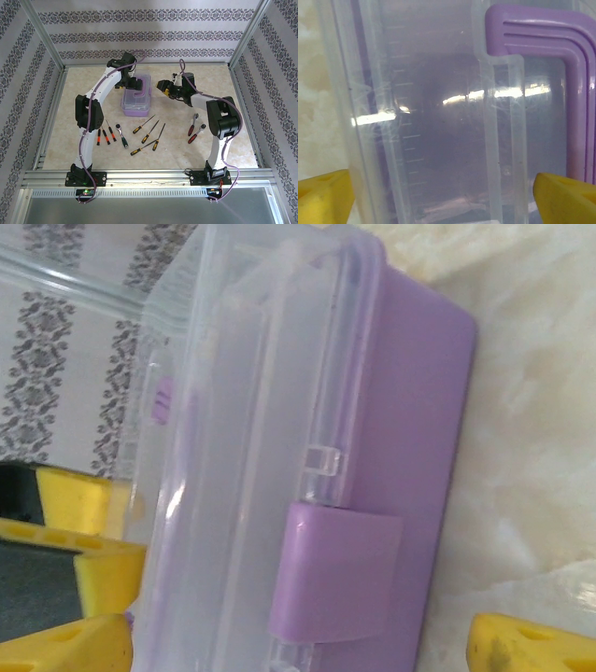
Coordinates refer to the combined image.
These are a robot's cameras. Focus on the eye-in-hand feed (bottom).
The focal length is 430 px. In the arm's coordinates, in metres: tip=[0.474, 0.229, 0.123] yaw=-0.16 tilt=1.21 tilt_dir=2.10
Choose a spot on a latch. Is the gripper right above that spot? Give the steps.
Latch: at (335, 576)
Spot straight below the gripper: (565, 631)
Gap right in the picture ≈ -0.041 m
Gap up in the picture ≈ 0.020 m
Picture right, in the arm's axes = (cos(yaw), sin(yaw)) = (cos(-0.16), sin(-0.16)) = (0.987, -0.159)
Picture up, in the arm's axes = (-sin(yaw), cos(yaw)) = (0.159, 0.987)
Move = gap right × picture right + gap up × picture up = -0.041 × (0.987, -0.159) + 0.020 × (0.159, 0.987) = (-0.037, 0.026) m
Goal = tip + move = (0.474, 0.229) + (-0.037, 0.026) = (0.437, 0.255) m
Length of the move = √((-0.037)² + 0.026²) = 0.045 m
Lined up (within 0.02 m)? 0.045 ≥ 0.02, so no
